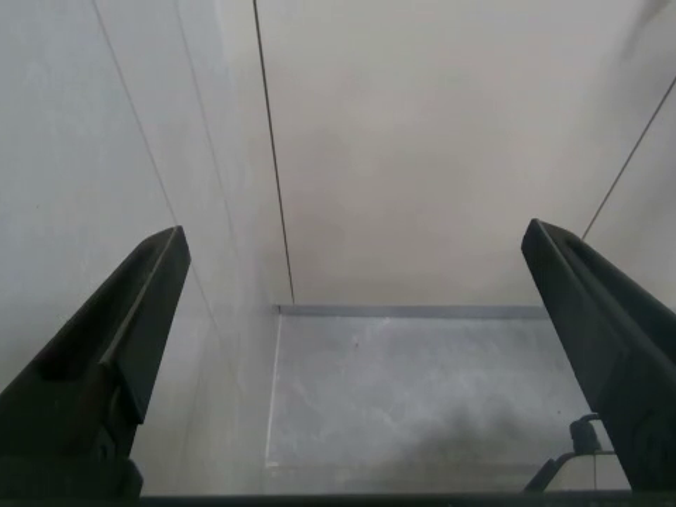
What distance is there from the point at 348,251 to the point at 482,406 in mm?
345

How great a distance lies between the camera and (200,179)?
353 millimetres

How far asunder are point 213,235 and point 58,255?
0.204 meters

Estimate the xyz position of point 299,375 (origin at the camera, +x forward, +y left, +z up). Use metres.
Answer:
(0.747, 0.065, -0.200)

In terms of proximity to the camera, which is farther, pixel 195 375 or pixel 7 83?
pixel 195 375

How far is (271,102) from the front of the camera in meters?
0.439

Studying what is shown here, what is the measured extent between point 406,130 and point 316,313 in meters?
0.432

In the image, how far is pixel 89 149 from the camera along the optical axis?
0.684 feet

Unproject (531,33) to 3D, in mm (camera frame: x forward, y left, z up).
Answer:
(403, -168, 192)

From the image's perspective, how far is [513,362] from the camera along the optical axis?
2.554 feet

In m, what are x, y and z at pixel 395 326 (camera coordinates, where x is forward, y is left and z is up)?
(0.819, -0.100, -0.129)

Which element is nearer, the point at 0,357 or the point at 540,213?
the point at 0,357

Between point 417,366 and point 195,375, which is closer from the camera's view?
point 195,375

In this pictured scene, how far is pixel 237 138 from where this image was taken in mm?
449

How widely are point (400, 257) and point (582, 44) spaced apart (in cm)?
31.8

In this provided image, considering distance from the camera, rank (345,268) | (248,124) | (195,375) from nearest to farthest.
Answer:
1. (195,375)
2. (248,124)
3. (345,268)

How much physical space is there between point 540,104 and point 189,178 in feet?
1.138

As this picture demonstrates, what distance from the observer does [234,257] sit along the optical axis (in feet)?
1.516

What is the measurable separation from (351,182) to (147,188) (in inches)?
11.36

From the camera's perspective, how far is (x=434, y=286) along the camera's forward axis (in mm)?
687

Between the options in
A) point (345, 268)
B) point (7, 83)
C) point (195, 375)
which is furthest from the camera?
point (345, 268)

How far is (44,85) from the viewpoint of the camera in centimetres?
17.8

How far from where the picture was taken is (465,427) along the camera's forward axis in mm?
703
